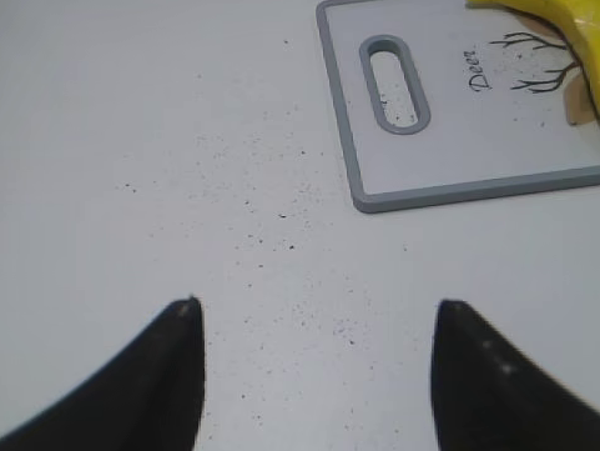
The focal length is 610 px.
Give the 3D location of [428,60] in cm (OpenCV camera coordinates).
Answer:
(10.1, -12.9, 47.2)

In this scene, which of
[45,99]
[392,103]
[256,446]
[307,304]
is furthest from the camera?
[45,99]

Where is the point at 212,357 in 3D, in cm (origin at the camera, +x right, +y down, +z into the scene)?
(-5.0, 7.5, 35.5)

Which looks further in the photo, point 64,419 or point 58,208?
point 58,208

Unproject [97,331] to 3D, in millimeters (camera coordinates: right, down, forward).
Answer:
(-119, 62, 369)

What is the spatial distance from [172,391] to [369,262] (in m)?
0.290

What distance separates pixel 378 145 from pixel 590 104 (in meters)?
0.155

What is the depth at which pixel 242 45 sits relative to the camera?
1.663ft

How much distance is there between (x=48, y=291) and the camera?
1.270 ft

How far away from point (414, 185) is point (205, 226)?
0.141 meters

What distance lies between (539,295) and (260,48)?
0.293 m

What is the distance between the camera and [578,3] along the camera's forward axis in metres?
0.449

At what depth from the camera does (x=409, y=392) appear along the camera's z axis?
13.23 inches

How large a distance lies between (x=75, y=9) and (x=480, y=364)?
0.558 meters

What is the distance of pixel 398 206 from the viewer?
400 mm

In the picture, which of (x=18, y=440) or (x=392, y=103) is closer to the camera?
(x=18, y=440)

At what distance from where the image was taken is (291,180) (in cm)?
42.3

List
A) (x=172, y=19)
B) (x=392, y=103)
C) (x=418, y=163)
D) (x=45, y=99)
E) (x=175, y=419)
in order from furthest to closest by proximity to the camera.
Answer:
1. (x=172, y=19)
2. (x=45, y=99)
3. (x=392, y=103)
4. (x=418, y=163)
5. (x=175, y=419)

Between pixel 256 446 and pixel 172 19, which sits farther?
pixel 172 19

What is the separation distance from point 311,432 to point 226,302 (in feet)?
0.299

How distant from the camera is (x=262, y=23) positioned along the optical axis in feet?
1.713

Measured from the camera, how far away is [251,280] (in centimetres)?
38.1

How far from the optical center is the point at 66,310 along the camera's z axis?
37.9 centimetres
